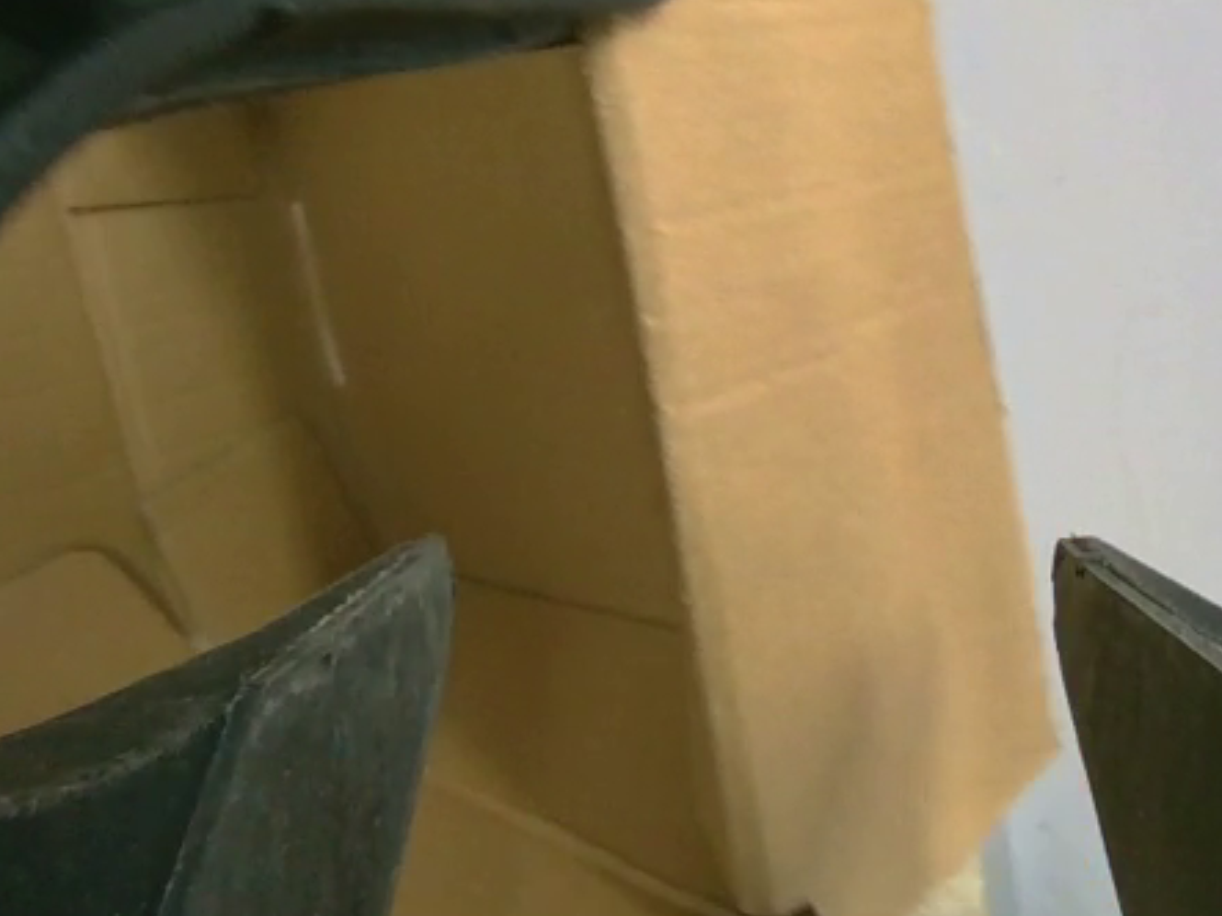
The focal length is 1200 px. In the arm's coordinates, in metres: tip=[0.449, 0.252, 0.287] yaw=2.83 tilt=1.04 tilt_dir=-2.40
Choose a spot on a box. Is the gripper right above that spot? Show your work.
Box: pixel (158, 404)
Spot straight below the gripper: (692, 513)
Offset right in the image ≈ -0.004 m
Offset up in the image ≈ 0.007 m
Image right, in the arm's axes = (cos(yaw), sin(yaw)) = (cos(2.83), sin(2.83)) = (-0.952, 0.307)
Image up, in the arm's axes = (-sin(yaw), cos(yaw)) = (-0.307, -0.952)
Move = offset right × image right + offset up × image up = -0.004 × (-0.952, 0.307) + 0.007 × (-0.307, -0.952) = (0.002, -0.008) m
New position = tip + move = (0.449, 0.252) + (0.002, -0.008) = (0.451, 0.244) m
Length of the move = √(0.002² + (-0.008)²) = 0.008 m
Lined up (within 0.02 m)? 0.008 < 0.02, so yes
